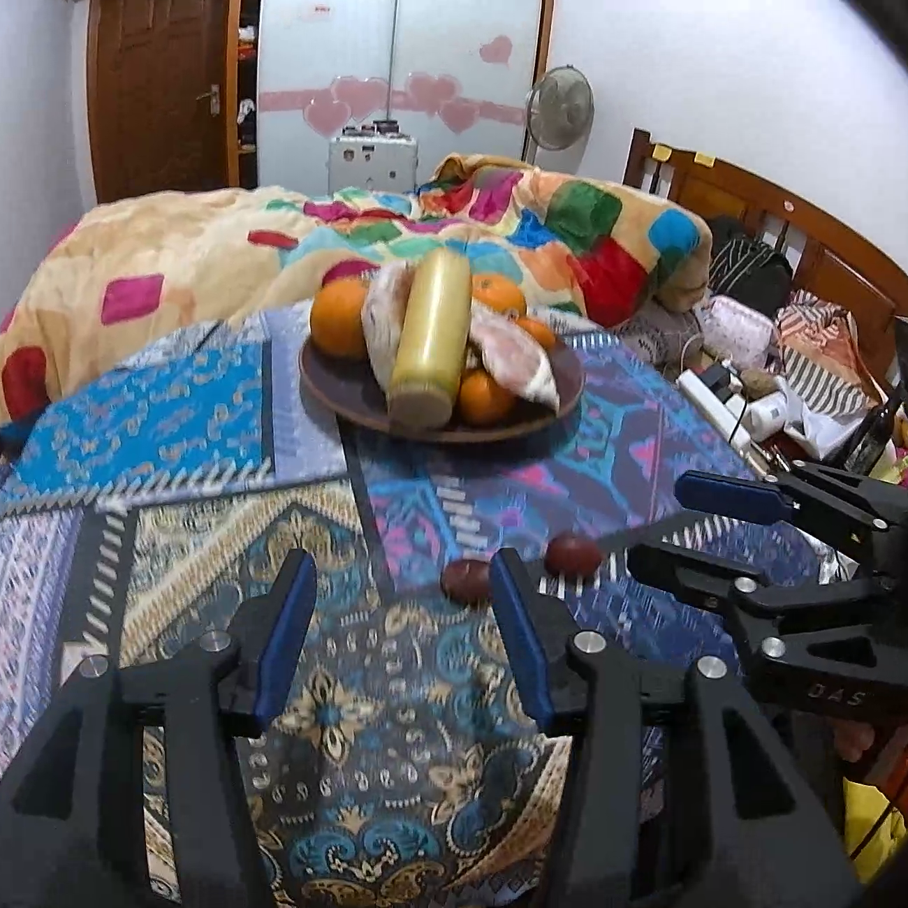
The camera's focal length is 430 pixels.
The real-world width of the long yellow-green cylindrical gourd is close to 3.5 centimeters.
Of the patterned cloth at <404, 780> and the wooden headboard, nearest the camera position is the patterned cloth.
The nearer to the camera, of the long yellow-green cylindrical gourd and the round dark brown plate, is the long yellow-green cylindrical gourd.
